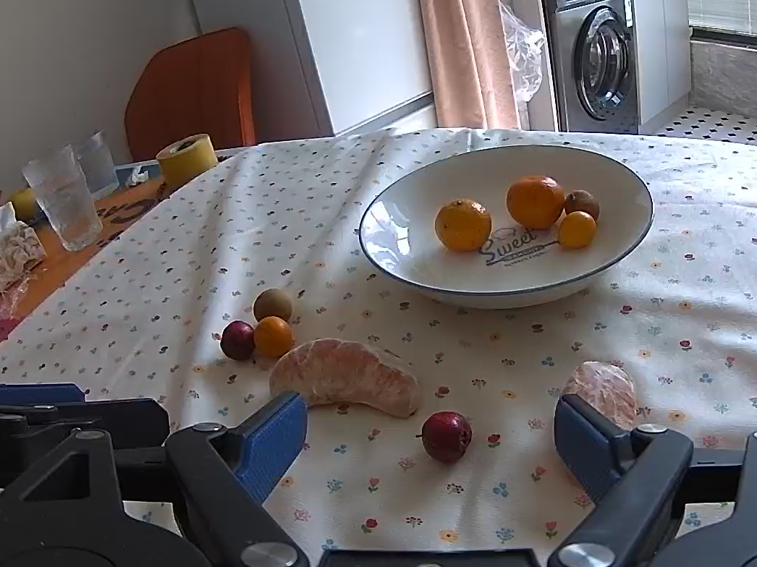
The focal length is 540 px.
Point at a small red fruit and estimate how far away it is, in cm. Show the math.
Position in the image: (446, 435)
Opposite edges: (422, 424), (468, 447)
Size in the image = sqrt((468 - 422)**2 + (447 - 424)**2) = 51 px
Real size ~ 2.5 cm
Depth = focal length * real size / size in the image = 540 * 2.5 / 51 = 26.5 cm
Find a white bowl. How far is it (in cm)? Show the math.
Position in the image: (407, 257)
Opposite edges: (361, 243), (656, 210)
Size in the image = sqrt((656 - 361)**2 + (243 - 210)**2) = 297 px
Real size ~ 20.0 cm
Depth = focal length * real size / size in the image = 540 * 20.0 / 297 = 36.4 cm
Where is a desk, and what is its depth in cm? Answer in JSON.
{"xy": [739, 301], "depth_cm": 29.8}
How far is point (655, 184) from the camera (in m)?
0.44
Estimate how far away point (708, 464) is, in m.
0.08
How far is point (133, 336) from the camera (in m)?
0.39
